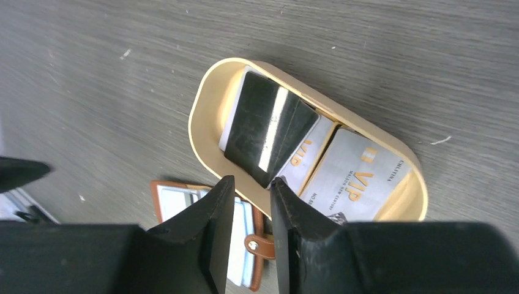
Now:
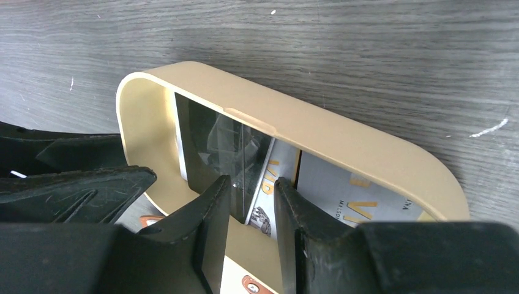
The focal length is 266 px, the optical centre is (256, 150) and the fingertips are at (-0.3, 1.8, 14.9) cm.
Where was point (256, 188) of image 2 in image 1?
[286, 160]
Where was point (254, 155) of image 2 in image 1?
[295, 134]
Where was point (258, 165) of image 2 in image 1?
[296, 142]
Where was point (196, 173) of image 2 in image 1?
[234, 146]
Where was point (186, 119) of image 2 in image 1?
[245, 99]
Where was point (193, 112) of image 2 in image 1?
[254, 96]
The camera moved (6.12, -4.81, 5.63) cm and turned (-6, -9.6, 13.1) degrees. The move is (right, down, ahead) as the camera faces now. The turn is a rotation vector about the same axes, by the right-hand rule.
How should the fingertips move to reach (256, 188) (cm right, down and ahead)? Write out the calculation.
In image 1: (286, 160)
Lens distortion: small
With the camera's turn undone = (286, 160) rotated by (6, 9.6, -13.1) degrees = (331, 120)
Disparity in x = 331 - 256 = 75 px
Pixels from centre = 331 - 256 = 75 px
Depth = (focal length * move right - pixels from centre * move ahead) / disparity = (266 * 6.12 - 75 * 5.63) / 75 = (1627.92 - 422.25) / 75 = 1205.67 / 75 = 16.1 cm
Right of the camera = (x - centre x) * depth / focal length = (256 - 256) * 16.1 / 266 = 0.0 cm
Down from the camera = (y - centre y) * depth / focal length = (188 - 150) * 16.1 / 266 = 2.3 cm
From the fingertips = (right, down, depth) - fingertips = (0.0, 2.3, 16.1) - (-0.3, 1.8, 14.9) = (0.3, 0.5, 1.2) cm
Between the fingers? maybe
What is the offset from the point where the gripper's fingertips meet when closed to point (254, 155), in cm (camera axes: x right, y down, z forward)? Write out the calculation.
In image 1: (295, 134)
Lens distortion: small
With the camera's turn undone = (295, 134) rotated by (6, 9.6, -13.1) degrees = (334, 91)
Disparity in x = 334 - 254 = 80 px
Pixels from centre = 334 - 256 = 78 px
Depth = (focal length * move right - pixels from centre * move ahead) / disparity = (266 * 6.12 - 78 * 5.63) / 80 = (1627.92 - 439.14) / 80 = 1188.78 / 80 = 14.9 cm
Right of the camera = (x - centre x) * depth / focal length = (254 - 256) * 14.9 / 266 = -0.1 cm
Down from the camera = (y - centre y) * depth / focal length = (155 - 150) * 14.9 / 266 = 0.3 cm
From the fingertips = (right, down, depth) - fingertips = (-0.1, 0.3, 14.9) - (-0.3, 1.8, 14.9) = (0.2, -1.5, 0.0) cm
Between the fingers? maybe
